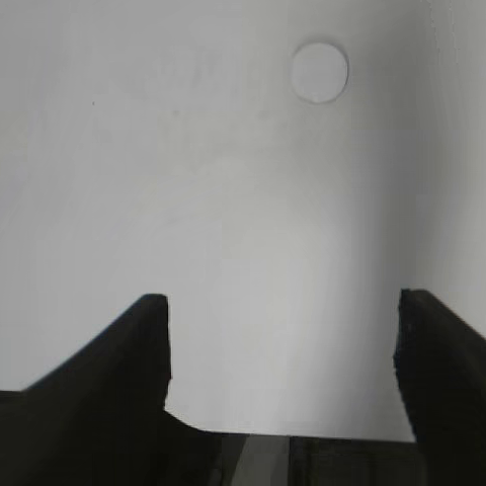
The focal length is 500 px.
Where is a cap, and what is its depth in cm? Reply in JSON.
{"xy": [319, 72], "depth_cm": 33.6}
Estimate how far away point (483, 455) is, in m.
0.075
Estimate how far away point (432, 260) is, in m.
0.341
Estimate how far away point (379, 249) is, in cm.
34.4
